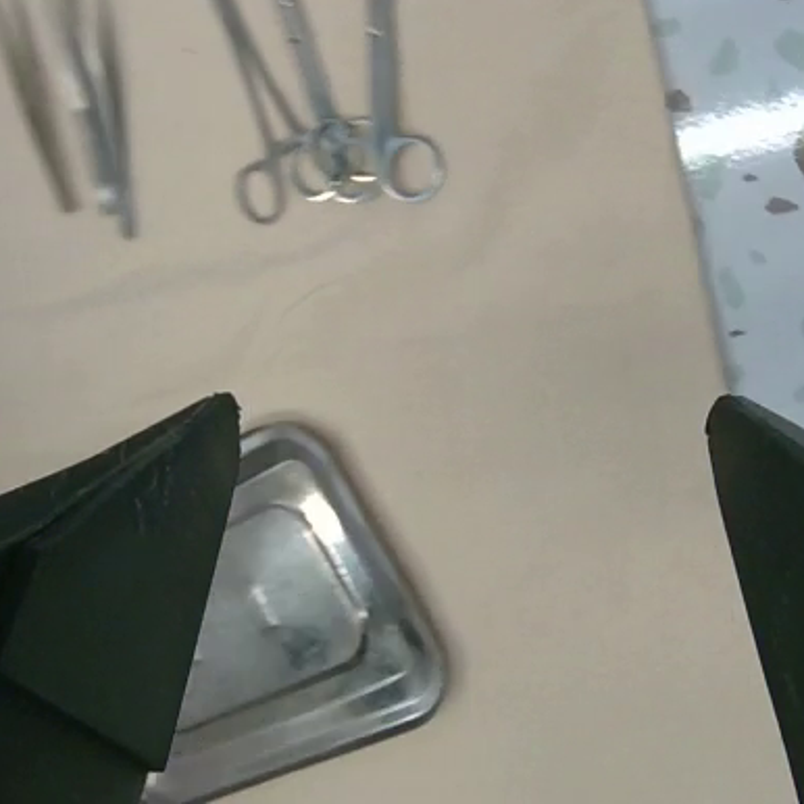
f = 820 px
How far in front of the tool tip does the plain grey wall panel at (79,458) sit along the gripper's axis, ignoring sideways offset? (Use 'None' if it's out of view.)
None

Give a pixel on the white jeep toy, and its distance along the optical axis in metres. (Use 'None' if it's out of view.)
None

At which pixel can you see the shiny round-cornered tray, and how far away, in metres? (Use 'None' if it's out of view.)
(298,636), 0.416 metres

